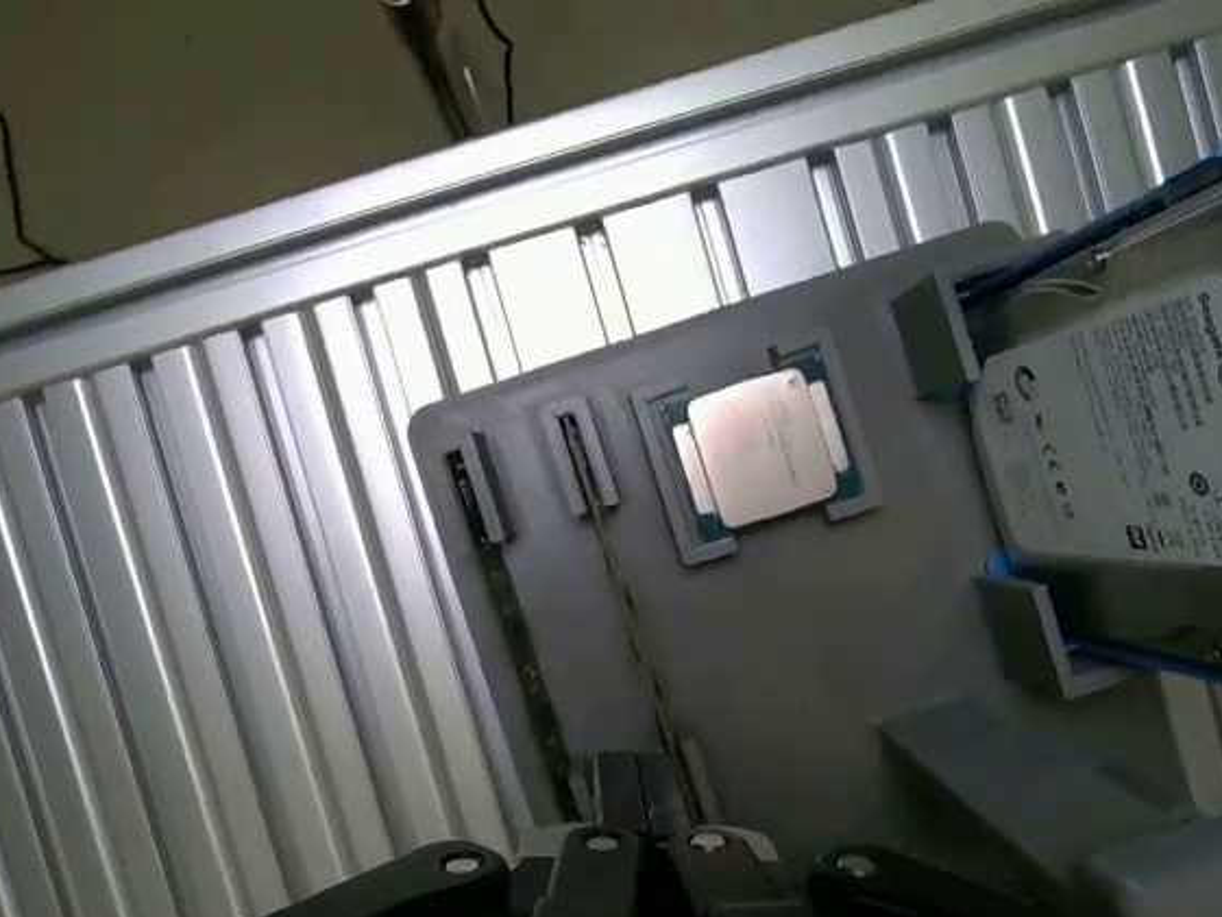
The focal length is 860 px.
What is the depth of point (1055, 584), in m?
0.245
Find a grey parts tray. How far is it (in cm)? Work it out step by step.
Location: (798, 630)
Edge pixels: (491, 686), (993, 532)
Apparent span = sqrt((993 - 491)^2 + (686 - 532)^2) = 525 px
Physical span ≈ 17.0 cm
Depth = focal length * physical span / apparent span = 860 * 17.0 / 525 = 27.8 cm
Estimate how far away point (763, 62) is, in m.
0.281
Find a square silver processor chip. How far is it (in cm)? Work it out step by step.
Location: (759, 434)
Edge pixels: (743, 384), (784, 512)
Apparent span = sqrt((784 - 743)^2 + (512 - 384)^2) = 134 px
Physical span ≈ 4.1 cm
Depth = focal length * physical span / apparent span = 860 * 4.1 / 134 = 26.3 cm
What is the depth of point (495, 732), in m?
0.291
